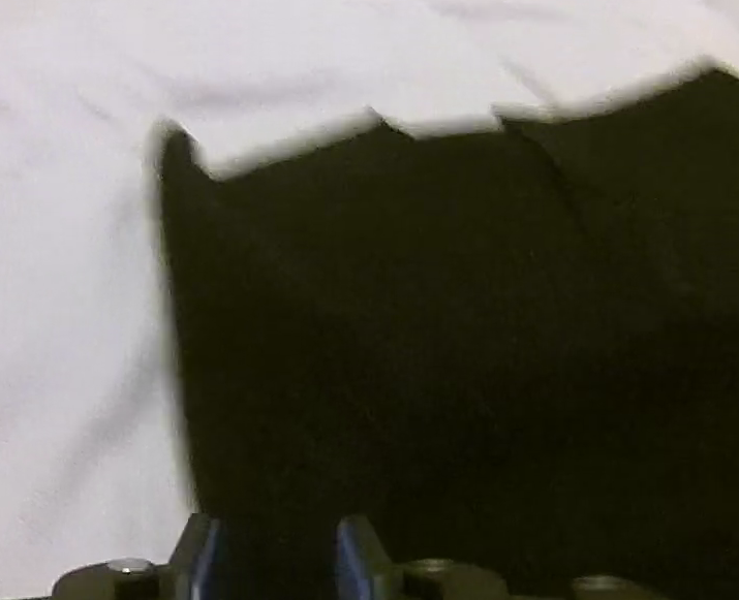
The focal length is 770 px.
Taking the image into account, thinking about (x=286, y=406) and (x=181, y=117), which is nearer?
(x=286, y=406)

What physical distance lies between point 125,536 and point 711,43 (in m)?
0.621

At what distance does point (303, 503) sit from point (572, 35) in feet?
1.764

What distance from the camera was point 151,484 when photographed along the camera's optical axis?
246 mm

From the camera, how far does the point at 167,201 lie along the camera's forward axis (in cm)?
36.6

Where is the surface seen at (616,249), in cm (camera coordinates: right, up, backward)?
(11.3, 2.4, -33.8)

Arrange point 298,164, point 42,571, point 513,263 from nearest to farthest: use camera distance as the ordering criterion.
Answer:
point 42,571
point 513,263
point 298,164

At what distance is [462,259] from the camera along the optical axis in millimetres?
334

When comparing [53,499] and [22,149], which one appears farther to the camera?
[22,149]

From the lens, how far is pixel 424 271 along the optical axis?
32.5 centimetres

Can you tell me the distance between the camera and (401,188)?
1.301 ft

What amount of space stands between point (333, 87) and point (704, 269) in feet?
1.035

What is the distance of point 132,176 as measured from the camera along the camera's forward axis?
0.433m

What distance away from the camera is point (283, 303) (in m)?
0.296

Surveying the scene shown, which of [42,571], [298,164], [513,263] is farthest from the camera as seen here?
[298,164]

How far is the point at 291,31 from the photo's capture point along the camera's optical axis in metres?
0.641

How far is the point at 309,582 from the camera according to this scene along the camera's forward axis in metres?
0.193

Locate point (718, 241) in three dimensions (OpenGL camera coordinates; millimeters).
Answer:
(166, 30, -338)

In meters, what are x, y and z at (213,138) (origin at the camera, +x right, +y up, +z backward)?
(-0.098, 0.104, -0.479)

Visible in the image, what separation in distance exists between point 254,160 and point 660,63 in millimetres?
350

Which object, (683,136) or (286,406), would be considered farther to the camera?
(683,136)

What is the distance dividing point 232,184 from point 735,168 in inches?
11.28

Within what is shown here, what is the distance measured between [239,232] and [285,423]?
0.122 metres
